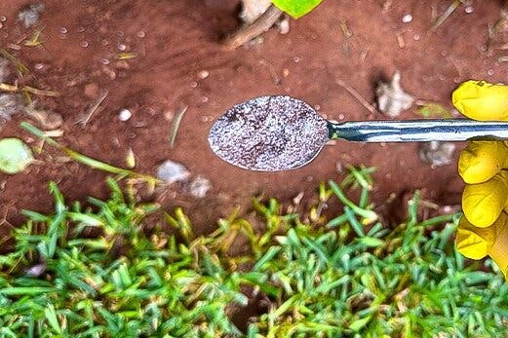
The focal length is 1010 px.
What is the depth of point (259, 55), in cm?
60.2
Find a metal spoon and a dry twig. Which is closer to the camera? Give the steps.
Metal spoon: pixel (308, 133), depth: about 51.7 cm
Dry twig: pixel (252, 29), depth: about 58.8 cm
Depths: 51.7 < 58.8
Closer: metal spoon
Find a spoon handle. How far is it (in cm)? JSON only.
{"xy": [430, 130], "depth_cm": 46.0}
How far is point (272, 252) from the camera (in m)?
0.587
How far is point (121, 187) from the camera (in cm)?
58.5
